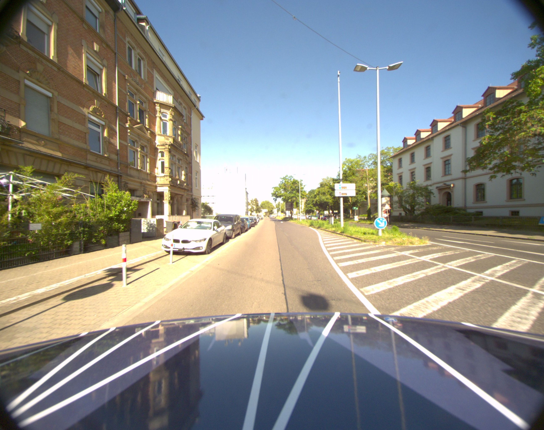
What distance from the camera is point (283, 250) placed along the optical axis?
9157 millimetres

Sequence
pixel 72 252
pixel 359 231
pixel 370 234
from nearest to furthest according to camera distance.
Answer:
1. pixel 72 252
2. pixel 370 234
3. pixel 359 231

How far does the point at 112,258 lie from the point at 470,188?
36.8m

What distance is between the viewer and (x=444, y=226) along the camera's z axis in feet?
73.8

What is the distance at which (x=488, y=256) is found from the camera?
6895 mm

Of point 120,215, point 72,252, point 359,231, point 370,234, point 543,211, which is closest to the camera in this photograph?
point 72,252

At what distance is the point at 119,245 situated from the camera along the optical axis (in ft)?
30.1

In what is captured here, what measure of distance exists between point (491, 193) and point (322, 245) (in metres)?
26.8

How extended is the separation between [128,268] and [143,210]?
447 inches

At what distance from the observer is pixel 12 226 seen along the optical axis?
5656mm

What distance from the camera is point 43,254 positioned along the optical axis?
6.26m

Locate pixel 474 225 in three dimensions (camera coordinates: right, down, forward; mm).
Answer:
(20157, 865, 19161)

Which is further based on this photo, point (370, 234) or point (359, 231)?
point (359, 231)

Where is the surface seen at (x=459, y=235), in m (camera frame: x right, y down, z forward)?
(14.93, 1.43, 15.34)

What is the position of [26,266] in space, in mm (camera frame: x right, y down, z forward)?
(-7506, 1507, 5825)

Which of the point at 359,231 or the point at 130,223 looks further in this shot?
the point at 359,231

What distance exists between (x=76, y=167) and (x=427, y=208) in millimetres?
36711

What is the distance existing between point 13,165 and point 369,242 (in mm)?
15915

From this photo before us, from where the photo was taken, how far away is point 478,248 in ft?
28.4

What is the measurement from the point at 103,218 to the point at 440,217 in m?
32.2

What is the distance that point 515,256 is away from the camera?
694 cm

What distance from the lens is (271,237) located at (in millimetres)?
14416
